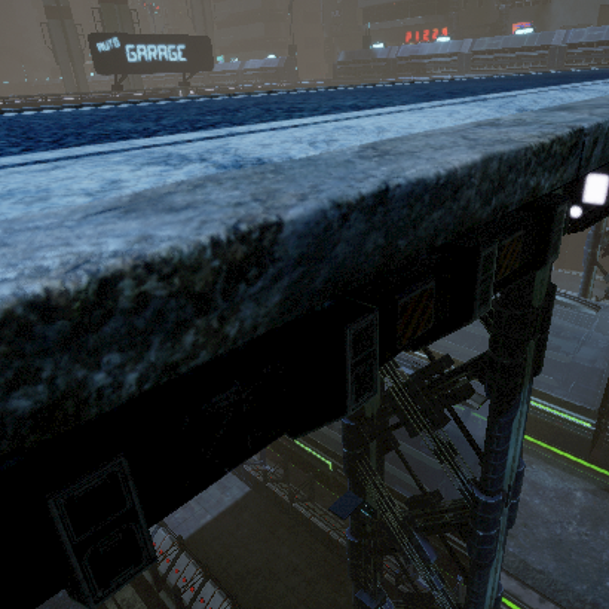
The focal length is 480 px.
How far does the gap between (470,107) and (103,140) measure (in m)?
1.44

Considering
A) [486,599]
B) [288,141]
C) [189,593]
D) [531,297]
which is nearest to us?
[288,141]

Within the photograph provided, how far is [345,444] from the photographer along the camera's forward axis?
865 centimetres

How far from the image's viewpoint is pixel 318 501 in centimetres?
1605

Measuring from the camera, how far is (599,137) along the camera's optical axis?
1110 millimetres

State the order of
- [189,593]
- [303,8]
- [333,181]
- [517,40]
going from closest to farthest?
[333,181] < [189,593] < [517,40] < [303,8]

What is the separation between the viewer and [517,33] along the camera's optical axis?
29938 millimetres

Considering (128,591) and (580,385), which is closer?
(128,591)

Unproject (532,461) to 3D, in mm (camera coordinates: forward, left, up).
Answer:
(17461, -8569, -5867)

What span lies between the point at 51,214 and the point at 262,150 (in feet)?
2.21

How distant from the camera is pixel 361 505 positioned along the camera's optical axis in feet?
29.1

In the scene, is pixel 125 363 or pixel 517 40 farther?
pixel 517 40

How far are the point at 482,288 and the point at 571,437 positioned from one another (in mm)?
15650

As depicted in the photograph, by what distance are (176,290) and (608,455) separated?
18547mm

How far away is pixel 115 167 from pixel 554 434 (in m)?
18.5

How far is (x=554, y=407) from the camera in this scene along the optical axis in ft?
51.9

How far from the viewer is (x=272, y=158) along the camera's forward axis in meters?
1.10

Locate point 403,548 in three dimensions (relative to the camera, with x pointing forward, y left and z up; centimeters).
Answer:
(868, -183, -449)

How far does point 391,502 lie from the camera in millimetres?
8659

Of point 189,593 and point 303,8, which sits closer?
point 189,593

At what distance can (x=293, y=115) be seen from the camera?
210cm

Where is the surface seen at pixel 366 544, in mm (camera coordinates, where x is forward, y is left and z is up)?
(9306, -1227, -4709)

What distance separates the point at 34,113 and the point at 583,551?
679 inches
